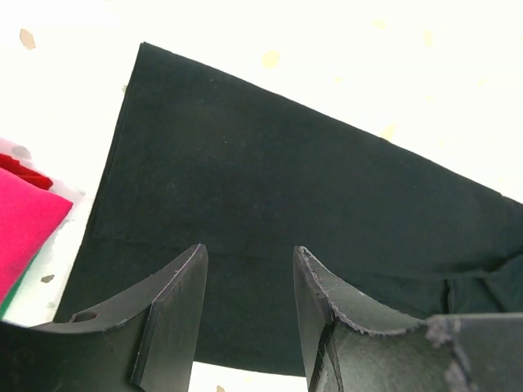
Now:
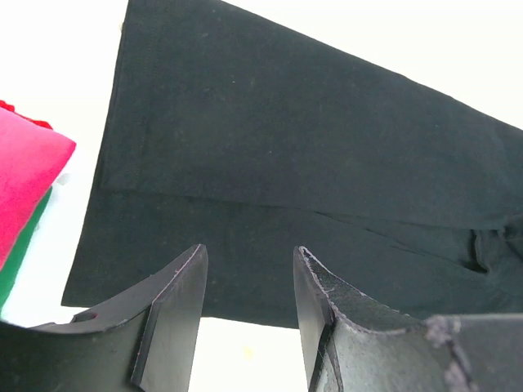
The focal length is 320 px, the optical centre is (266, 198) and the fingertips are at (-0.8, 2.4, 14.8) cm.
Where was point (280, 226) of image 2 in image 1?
[261, 275]
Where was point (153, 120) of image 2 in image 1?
[147, 175]
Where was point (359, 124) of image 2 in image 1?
[342, 183]
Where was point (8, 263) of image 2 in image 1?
[4, 303]
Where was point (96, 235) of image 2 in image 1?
[82, 281]
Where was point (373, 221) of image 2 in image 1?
[350, 273]
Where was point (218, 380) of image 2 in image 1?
out of view
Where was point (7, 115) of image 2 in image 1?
[12, 179]
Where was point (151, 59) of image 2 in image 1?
[150, 121]
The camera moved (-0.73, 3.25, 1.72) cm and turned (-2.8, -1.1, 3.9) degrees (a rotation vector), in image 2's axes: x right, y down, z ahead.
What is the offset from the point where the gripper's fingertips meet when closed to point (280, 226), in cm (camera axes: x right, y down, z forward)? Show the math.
In image 1: (261, 275)
Lens distortion: small
Corrected for the turn = (261, 275) rotated by (2.8, 1.1, -3.9) degrees = (272, 259)
Shift in y = 259 - 226 = 33 px
Pixels from centre = 259 - 198 = 61 px
Depth = (focal length * move down - pixels from centre * move ahead) / shift = (320 * 3.25 - 61 * 1.72) / 33 = (1040 - 104.92) / 33 = 935.08 / 33 = 28.3 cm
Right of the camera = (x - centre x) * depth / focal length = (280 - 266) * 28.3 / 320 = 1.2 cm
Down from the camera = (y - centre y) * depth / focal length = (226 - 198) * 28.3 / 320 = 2.5 cm
Offset = (right, down, depth) - fingertips = (1.2, 2.5, 28.3) - (-0.8, 2.4, 14.8) = (2.0, 0.1, 13.5) cm
Between the fingers? no
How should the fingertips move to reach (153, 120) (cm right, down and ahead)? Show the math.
In image 1: (147, 175)
Lens distortion: small
Corrected for the turn = (147, 175) rotated by (2.8, 1.1, -3.9) degrees = (152, 167)
Shift in y = 167 - 120 = 47 px
Pixels from centre = 167 - 198 = -31 px
Depth = (focal length * move down - pixels from centre * move ahead) / shift = (320 * 3.25 - (-31) * 1.72) / 47 = (1040 - (-53.32)) / 47 = 1093.32 / 47 = 23.3 cm
Right of the camera = (x - centre x) * depth / focal length = (153 - 266) * 23.3 / 320 = -8.2 cm
Down from the camera = (y - centre y) * depth / focal length = (120 - 198) * 23.3 / 320 = -5.7 cm
Offset = (right, down, depth) - fingertips = (-8.2, -5.7, 23.3) - (-0.8, 2.4, 14.8) = (-7.4, -8.1, 8.5) cm
Between the fingers? no
